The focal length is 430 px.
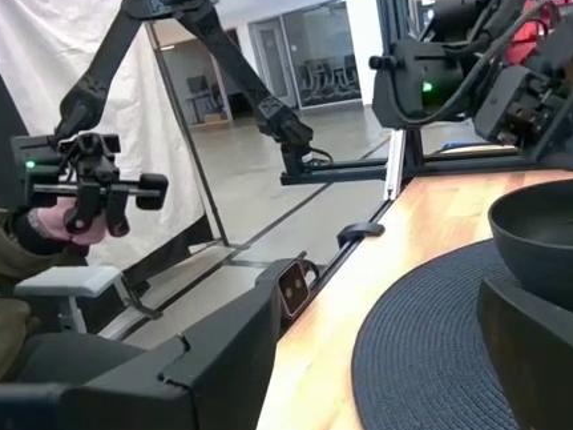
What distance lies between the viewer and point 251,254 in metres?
2.734

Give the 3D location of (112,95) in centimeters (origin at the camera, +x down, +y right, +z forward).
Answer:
(-62.1, -89.6, 235.7)

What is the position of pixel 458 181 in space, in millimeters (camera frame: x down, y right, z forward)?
(-54, 280, 677)

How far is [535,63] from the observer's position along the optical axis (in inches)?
13.33

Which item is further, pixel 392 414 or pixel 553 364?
pixel 392 414

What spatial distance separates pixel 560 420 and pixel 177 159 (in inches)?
109.54

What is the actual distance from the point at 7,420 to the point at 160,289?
260.1 centimetres

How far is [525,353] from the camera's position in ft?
0.257

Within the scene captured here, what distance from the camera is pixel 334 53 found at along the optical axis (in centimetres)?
539.6

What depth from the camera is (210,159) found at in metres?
5.724

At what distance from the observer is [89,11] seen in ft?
7.344

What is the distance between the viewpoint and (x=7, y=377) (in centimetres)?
59.8

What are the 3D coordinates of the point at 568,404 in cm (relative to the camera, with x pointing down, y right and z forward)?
(3.2, 4.7, 6.6)

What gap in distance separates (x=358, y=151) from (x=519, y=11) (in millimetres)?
3545

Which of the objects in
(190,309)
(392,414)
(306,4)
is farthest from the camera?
(306,4)

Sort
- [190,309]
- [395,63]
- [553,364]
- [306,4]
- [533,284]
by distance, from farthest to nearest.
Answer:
[306,4], [190,309], [395,63], [533,284], [553,364]

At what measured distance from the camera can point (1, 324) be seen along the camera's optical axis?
0.602 metres

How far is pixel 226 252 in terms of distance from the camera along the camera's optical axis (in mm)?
2829

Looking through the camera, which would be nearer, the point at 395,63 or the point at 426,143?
the point at 395,63

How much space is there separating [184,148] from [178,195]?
297 millimetres

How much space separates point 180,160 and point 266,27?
345.8 centimetres

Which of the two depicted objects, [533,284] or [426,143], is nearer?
[533,284]

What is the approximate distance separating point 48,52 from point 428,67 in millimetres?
2163
